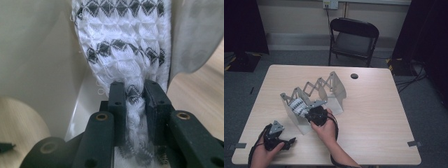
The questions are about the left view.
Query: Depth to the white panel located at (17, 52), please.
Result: The photo places the white panel located at (17, 52) at a depth of 8.9 centimetres.
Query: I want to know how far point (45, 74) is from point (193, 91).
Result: Point (45, 74) and point (193, 91) are 14.5 centimetres apart.
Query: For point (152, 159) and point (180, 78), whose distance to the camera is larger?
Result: Out of point (152, 159) and point (180, 78), the one further from the camera is point (180, 78).
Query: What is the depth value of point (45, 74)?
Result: The range from the camera to point (45, 74) is 11.5 centimetres.
